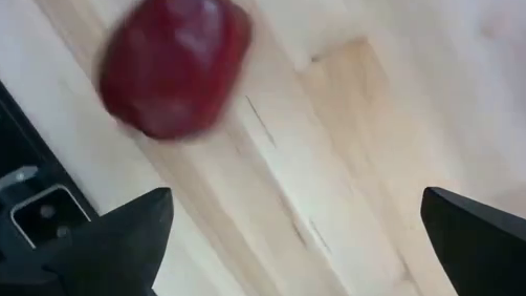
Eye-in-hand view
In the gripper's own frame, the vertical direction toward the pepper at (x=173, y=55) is up.
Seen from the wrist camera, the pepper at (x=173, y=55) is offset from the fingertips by 57 mm left.
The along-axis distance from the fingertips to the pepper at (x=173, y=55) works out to 65 mm.
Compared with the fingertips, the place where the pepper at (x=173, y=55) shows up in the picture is higher.
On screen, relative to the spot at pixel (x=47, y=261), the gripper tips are higher.
